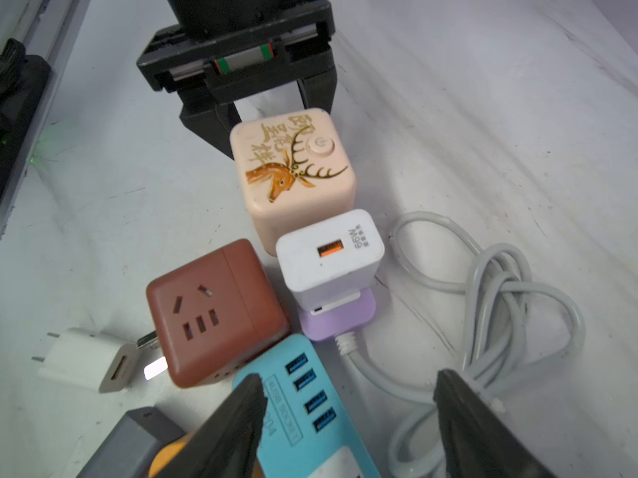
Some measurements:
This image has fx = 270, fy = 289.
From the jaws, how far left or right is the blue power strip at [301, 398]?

That's 2.8 centimeters left.

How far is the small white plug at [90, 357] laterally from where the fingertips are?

Close to 14.9 centimeters left.

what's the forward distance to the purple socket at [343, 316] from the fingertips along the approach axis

About 6.8 centimeters, forward only.

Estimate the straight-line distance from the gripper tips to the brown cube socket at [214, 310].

That's about 8.4 centimeters.

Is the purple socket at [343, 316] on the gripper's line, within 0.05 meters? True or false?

True

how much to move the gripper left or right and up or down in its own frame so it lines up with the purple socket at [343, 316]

You'd move 0.4 centimeters left and 3.1 centimeters down.

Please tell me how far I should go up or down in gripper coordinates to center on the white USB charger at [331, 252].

Move the gripper 2.0 centimeters up.

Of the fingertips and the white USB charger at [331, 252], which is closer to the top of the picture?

The white USB charger at [331, 252] is nearer the top of the picture than the fingertips.

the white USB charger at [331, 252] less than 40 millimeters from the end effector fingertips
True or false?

False

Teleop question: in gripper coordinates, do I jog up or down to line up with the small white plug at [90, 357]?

You'd move down.

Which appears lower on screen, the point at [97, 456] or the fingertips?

The point at [97, 456] is lower in the photo.

